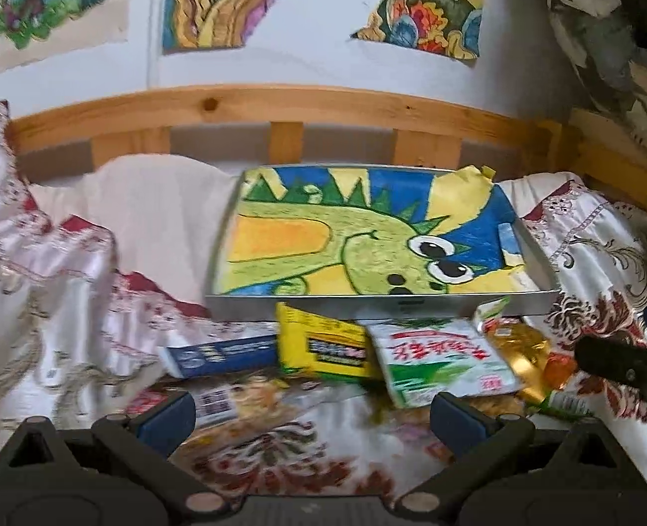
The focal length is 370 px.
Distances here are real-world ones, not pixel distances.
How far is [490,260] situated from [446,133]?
0.807 ft

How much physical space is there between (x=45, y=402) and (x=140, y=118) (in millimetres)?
392

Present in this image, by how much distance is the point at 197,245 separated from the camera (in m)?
0.393

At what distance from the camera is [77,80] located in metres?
0.425

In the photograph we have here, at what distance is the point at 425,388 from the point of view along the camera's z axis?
218 mm

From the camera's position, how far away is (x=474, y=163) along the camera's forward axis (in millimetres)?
591

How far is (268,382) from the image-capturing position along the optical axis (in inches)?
9.39

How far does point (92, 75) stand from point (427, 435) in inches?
24.66

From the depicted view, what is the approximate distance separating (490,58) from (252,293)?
0.590 meters

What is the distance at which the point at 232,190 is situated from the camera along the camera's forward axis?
47.0 centimetres

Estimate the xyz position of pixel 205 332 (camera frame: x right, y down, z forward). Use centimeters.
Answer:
(-10.4, 6.1, 31.2)

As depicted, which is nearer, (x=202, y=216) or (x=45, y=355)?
(x=45, y=355)

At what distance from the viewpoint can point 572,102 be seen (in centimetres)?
60.6

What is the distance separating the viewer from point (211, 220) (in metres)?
0.427

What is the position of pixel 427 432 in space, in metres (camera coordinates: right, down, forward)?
(0.075, 0.118, 0.235)

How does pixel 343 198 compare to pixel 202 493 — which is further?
pixel 343 198

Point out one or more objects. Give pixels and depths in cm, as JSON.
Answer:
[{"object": "green-white packet", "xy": [444, 361], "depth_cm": 23.7}, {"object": "grey tray", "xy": [380, 305], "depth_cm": 31.6}, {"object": "floral satin cover", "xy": [37, 299], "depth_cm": 24.6}, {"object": "blue box", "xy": [221, 356], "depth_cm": 24.0}, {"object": "yellow packet", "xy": [323, 348], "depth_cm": 25.8}, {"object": "gold pouch", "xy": [517, 353], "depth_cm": 24.9}]

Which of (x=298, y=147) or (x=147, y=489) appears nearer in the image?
(x=147, y=489)
